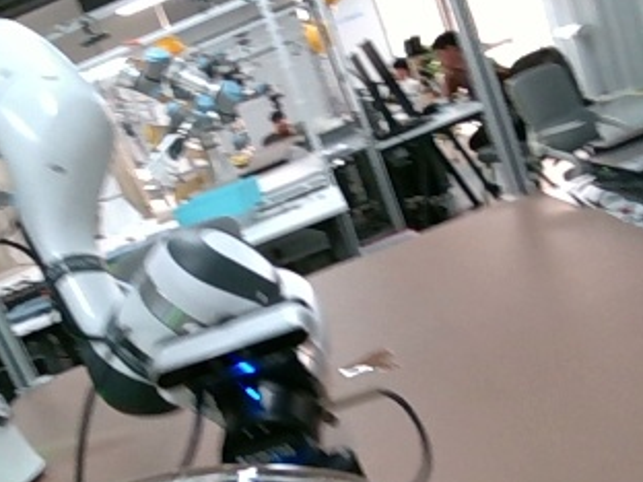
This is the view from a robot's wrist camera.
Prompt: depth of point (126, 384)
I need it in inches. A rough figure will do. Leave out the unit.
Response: 22

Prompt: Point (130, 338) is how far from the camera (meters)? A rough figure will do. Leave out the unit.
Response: 0.52

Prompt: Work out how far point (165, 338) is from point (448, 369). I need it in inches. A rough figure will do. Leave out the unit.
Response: 21

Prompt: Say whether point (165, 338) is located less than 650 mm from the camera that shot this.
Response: yep

